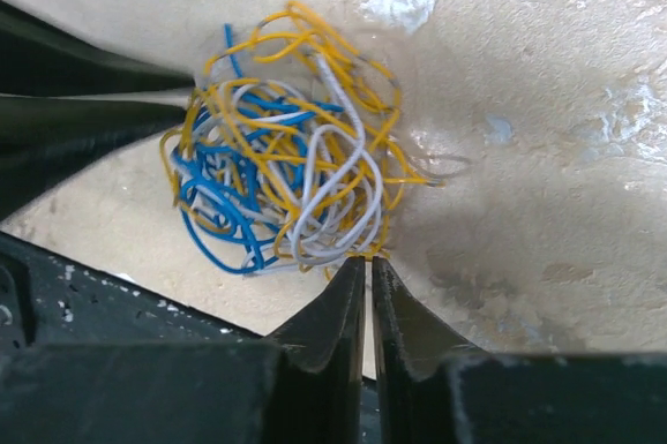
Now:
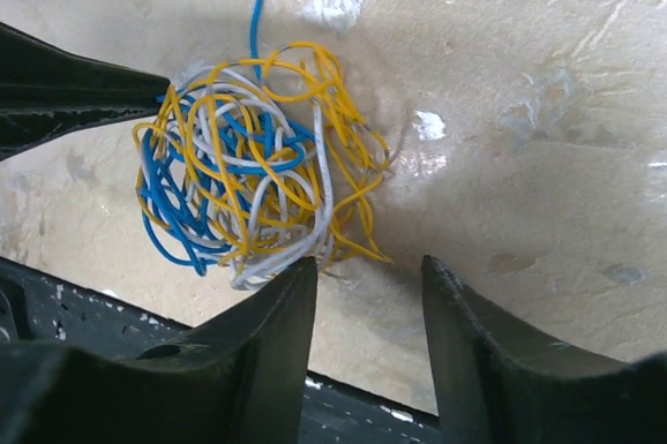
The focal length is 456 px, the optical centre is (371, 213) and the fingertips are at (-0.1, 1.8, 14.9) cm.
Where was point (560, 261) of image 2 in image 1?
[618, 274]
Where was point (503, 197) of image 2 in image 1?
[566, 208]
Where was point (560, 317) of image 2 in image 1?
[612, 328]
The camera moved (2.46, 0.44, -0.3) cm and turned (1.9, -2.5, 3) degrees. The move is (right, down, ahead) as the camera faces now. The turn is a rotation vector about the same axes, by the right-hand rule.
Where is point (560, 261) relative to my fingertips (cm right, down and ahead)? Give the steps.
Same point in image 1: (618, 274)
Lens distortion: small
Corrected for the turn = (618, 274) rotated by (-1.9, 2.5, -3) degrees = (649, 277)
Shift in x = 649 - 560 = 89 px
Pixels from centre = 649 - 371 = 278 px
Depth = (focal length · move right - pixels from centre · move ahead) / shift = (456 · 2.46 - 278 · (-0.3)) / 89 = (1121.76 - (-83.4)) / 89 = 1205.16 / 89 = 13.5 cm
Right of the camera = (x - centre x) · depth / focal length = (560 - 371) · 13.5 / 456 = 5.6 cm
Down from the camera = (y - centre y) · depth / focal length = (261 - 213) · 13.5 / 456 = 1.4 cm
From the fingertips = (right, down, depth) - fingertips = (5.6, 1.4, 13.5) - (-0.1, 1.8, 14.9) = (5.7, -0.4, -1.4) cm
Between the fingers? no
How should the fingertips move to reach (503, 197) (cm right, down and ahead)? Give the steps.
Same point in image 1: (566, 208)
Lens distortion: small
Corrected for the turn = (566, 208) rotated by (-1.9, 2.5, -3) degrees = (590, 212)
Shift in x = 590 - 503 = 87 px
Pixels from centre = 590 - 371 = 219 px
Depth = (focal length · move right - pixels from centre · move ahead) / shift = (456 · 2.46 - 219 · (-0.3)) / 87 = (1121.76 - (-65.7)) / 87 = 1187.46 / 87 = 13.6 cm
Right of the camera = (x - centre x) · depth / focal length = (503 - 371) · 13.6 / 456 = 3.9 cm
Down from the camera = (y - centre y) · depth / focal length = (197 - 213) · 13.6 / 456 = -0.5 cm
From the fingertips = (right, down, depth) - fingertips = (3.9, -0.5, 13.6) - (-0.1, 1.8, 14.9) = (4.0, -2.3, -1.3) cm
Between the fingers? no
